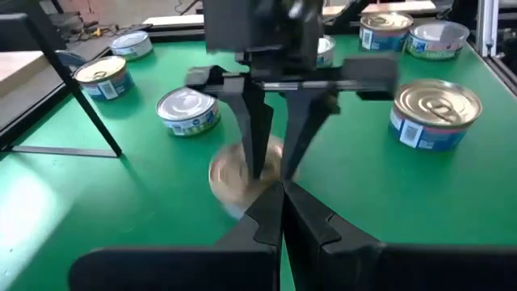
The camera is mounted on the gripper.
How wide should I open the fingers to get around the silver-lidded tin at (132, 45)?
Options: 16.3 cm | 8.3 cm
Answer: 8.3 cm
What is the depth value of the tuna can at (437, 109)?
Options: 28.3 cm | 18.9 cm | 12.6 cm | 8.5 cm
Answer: 28.3 cm
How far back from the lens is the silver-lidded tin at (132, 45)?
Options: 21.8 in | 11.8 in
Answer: 21.8 in
